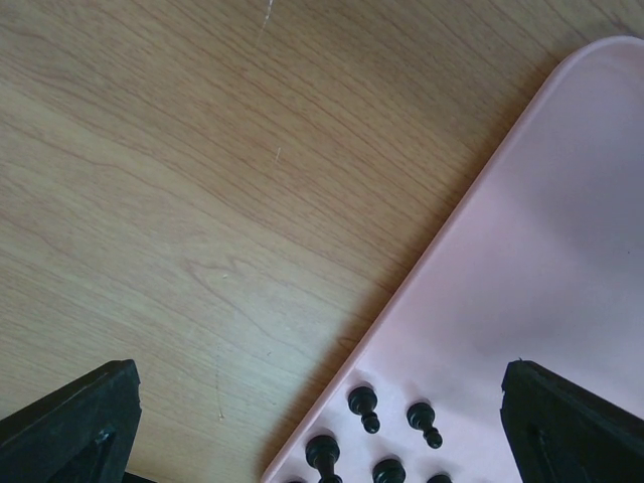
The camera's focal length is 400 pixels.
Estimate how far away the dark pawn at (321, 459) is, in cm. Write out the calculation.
Real size: about 1.7 cm
Opposite edges: (306, 460), (338, 458)
Apparent size = sqrt((338 - 306)^2 + (460 - 458)^2) = 32 px
Depth = focal length * real size / apparent size = 400 * 1.7 / 32 = 21.2 cm
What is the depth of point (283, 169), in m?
0.17
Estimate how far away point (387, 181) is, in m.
0.18
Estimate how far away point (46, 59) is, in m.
0.15
